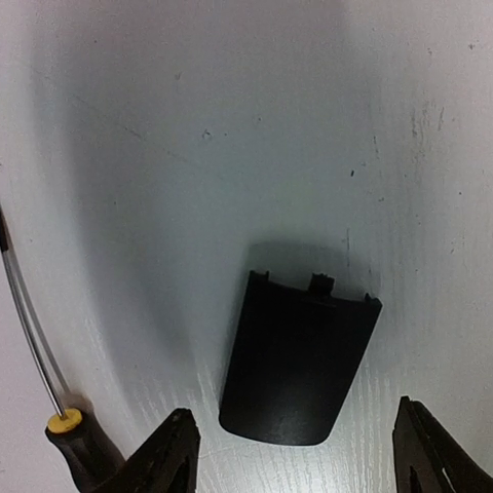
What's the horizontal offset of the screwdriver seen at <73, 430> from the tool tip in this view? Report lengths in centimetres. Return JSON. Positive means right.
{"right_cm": -7.7}

